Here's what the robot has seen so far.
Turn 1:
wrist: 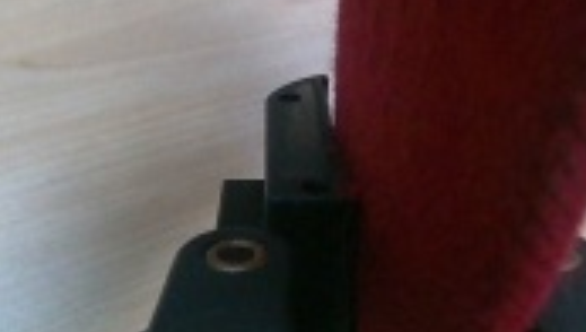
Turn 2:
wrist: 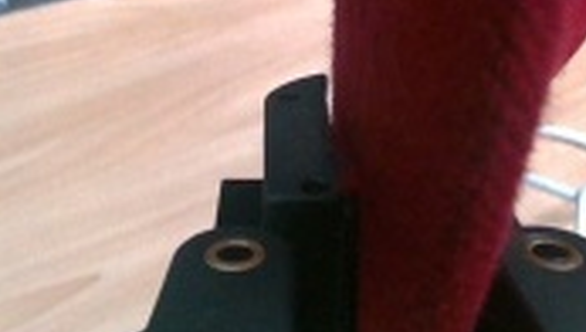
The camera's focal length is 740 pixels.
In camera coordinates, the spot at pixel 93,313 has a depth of 30.0 centimetres.
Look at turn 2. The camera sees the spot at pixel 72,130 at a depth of 36.6 centimetres.
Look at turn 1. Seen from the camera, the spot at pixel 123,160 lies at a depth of 20.5 centimetres.
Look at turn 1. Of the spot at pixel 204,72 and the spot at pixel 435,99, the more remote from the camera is the spot at pixel 204,72.
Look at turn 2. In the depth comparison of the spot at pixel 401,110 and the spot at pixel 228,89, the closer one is the spot at pixel 401,110.
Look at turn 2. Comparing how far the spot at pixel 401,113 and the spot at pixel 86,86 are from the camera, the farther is the spot at pixel 86,86.
